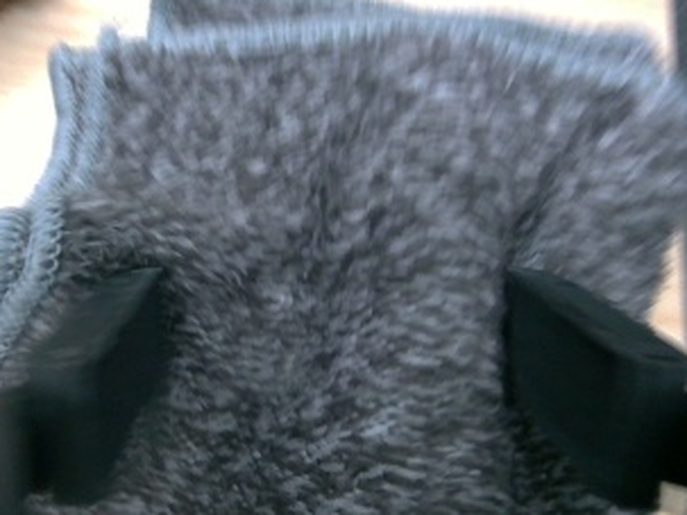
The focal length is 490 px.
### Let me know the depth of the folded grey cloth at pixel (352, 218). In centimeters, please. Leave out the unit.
8.6

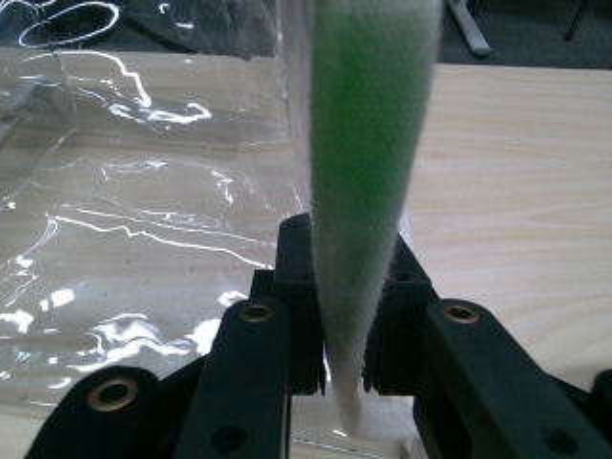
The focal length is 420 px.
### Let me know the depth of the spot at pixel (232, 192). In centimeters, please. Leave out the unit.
24.1

